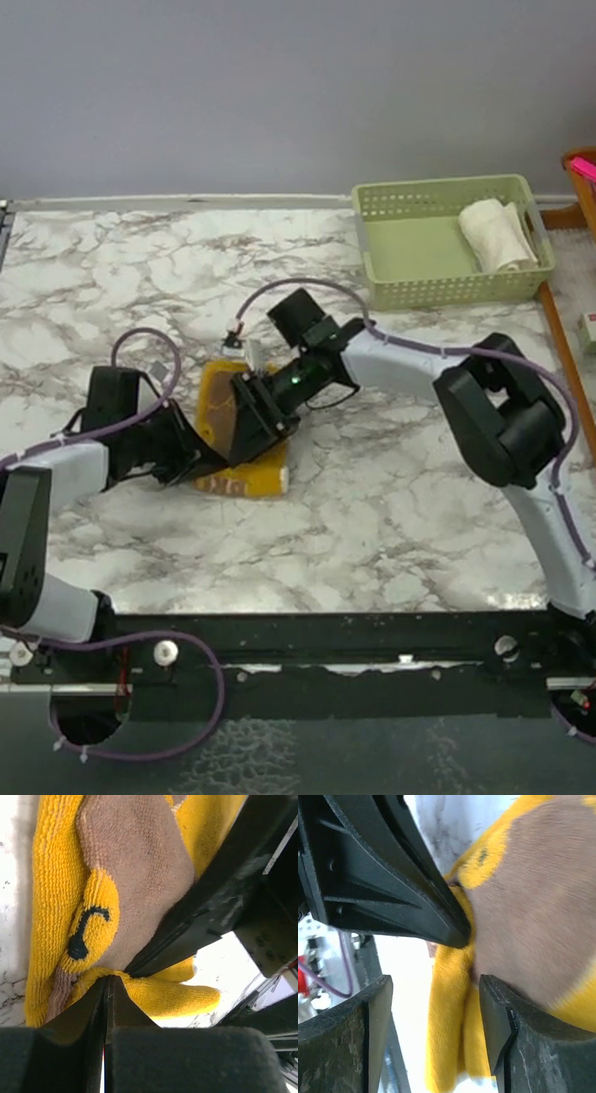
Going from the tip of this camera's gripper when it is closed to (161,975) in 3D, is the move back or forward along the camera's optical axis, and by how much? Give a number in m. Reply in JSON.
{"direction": "forward", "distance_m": 0.032}

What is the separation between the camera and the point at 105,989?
4.64 inches

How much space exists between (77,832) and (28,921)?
40 mm

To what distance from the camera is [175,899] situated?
0.469 feet

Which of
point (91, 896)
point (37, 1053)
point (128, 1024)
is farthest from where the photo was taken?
point (91, 896)

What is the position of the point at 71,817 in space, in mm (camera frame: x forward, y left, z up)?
(93, 28, 45)

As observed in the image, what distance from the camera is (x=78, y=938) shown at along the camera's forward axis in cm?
11.0

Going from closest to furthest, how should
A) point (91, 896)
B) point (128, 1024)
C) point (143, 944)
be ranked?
point (128, 1024) → point (91, 896) → point (143, 944)

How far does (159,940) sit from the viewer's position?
149mm

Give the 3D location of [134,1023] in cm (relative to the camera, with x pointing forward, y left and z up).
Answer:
(8.1, 0.4, -2.4)

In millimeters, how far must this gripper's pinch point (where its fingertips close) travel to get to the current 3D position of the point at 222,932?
78

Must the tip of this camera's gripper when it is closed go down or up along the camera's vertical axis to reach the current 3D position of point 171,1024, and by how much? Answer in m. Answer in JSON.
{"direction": "down", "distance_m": 0.067}

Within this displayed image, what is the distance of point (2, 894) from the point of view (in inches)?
3.63

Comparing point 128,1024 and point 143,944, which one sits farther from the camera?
point 143,944

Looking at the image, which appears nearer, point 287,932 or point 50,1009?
point 50,1009

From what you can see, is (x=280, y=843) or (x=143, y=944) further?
(x=143, y=944)

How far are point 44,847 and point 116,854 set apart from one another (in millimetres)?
29

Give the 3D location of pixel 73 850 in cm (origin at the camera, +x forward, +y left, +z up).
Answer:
(10.0, 2.9, 3.6)

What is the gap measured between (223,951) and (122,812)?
0.814 ft

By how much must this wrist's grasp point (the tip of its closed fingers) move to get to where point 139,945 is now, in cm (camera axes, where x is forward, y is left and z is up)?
(0.1, -1.8, 2.0)

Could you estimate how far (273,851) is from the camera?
124 mm

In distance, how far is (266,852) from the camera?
123 mm

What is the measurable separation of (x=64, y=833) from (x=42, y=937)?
0.132ft

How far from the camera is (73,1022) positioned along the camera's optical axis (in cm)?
7.9

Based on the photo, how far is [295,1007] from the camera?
0.109m

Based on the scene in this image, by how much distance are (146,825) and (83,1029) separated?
8.7cm

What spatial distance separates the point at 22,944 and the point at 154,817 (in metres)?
0.077
